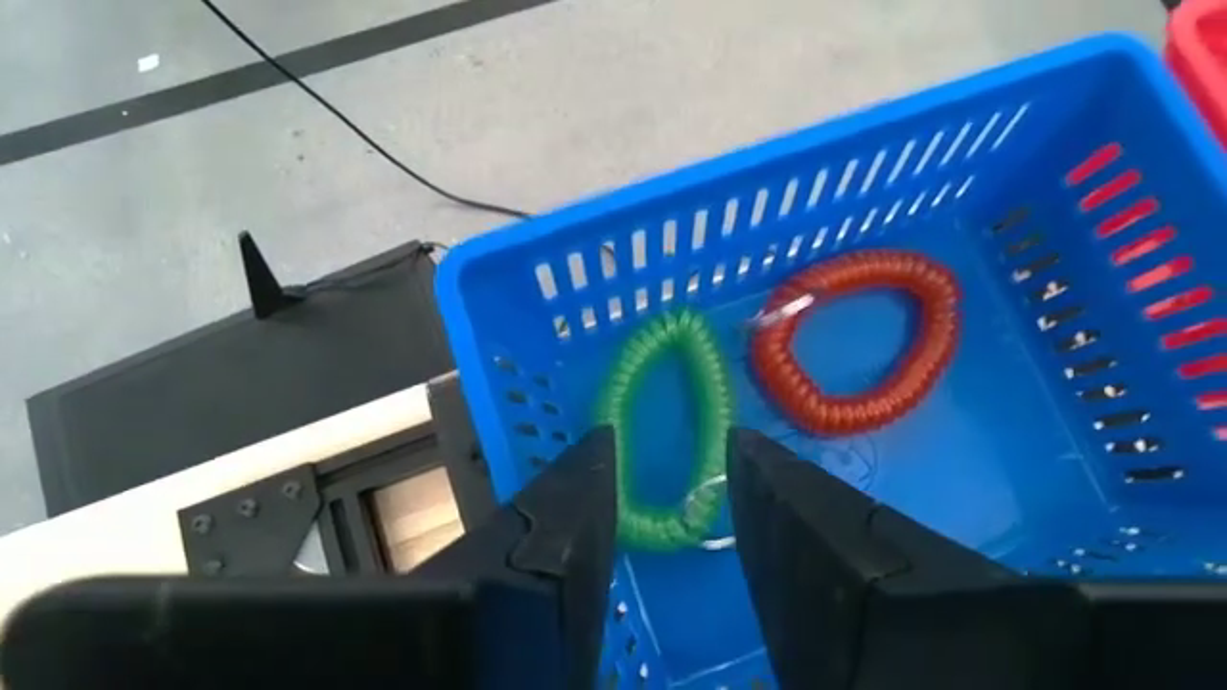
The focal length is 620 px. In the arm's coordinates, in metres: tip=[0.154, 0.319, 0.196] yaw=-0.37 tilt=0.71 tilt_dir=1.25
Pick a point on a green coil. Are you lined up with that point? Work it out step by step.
Green coil: at (671, 528)
Going straight down, the gripper lands at: (666, 496)
Gap right in the picture ≈ 0.001 m
Gap up in the picture ≈ -0.008 m
Picture right, in the arm's axes = (cos(yaw), sin(yaw)) = (cos(-0.37), sin(-0.37)) = (0.932, -0.362)
Picture up, in the arm's axes = (-sin(yaw), cos(yaw)) = (0.362, 0.932)
Move = gap right × picture right + gap up × picture up = 0.001 × (0.932, -0.362) + (-0.008) × (0.362, 0.932) = (-0.002, -0.008) m
Goal = tip + move = (0.154, 0.319) + (-0.002, -0.008) = (0.152, 0.311) m
Distance to move = √((-0.002)² + (-0.008)²) = 0.008 m
Lined up (within 0.02 m)? 0.008 < 0.02, so yes
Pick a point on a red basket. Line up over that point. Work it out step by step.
Red basket: at (1195, 48)
Going straight down, the gripper lands at: (666, 496)
Gap right in the picture ≈ 0.110 m
Gap up in the picture ≈ 0.084 m
Picture right, in the arm's axes = (cos(yaw), sin(yaw)) = (cos(-0.37), sin(-0.37)) = (0.932, -0.362)
Picture up, in the arm's axes = (-sin(yaw), cos(yaw)) = (0.362, 0.932)
Move = gap right × picture right + gap up × picture up = 0.110 × (0.932, -0.362) + 0.084 × (0.362, 0.932) = (0.133, 0.038) m
Goal = tip + move = (0.154, 0.319) + (0.133, 0.038) = (0.287, 0.357) m
Distance to move = √(0.133² + 0.038²) = 0.138 m
Already lined up (within 0.02 m)? 0.138 ≥ 0.02, so no
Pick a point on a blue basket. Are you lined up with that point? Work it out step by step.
Blue basket: at (1038, 173)
Going straight down, the gripper lands at: (666, 496)
Gap right in the picture ≈ 0.093 m
Gap up in the picture ≈ 0.075 m
Picture right, in the arm's axes = (cos(yaw), sin(yaw)) = (cos(-0.37), sin(-0.37)) = (0.932, -0.362)
Picture up, in the arm's axes = (-sin(yaw), cos(yaw)) = (0.362, 0.932)
Move = gap right × picture right + gap up × picture up = 0.093 × (0.932, -0.362) + 0.075 × (0.362, 0.932) = (0.114, 0.036) m
Goal = tip + move = (0.154, 0.319) + (0.114, 0.036) = (0.268, 0.355) m
Distance to move = √(0.114² + 0.036²) = 0.120 m
Lined up (within 0.02 m)? 0.120 ≥ 0.02, so no
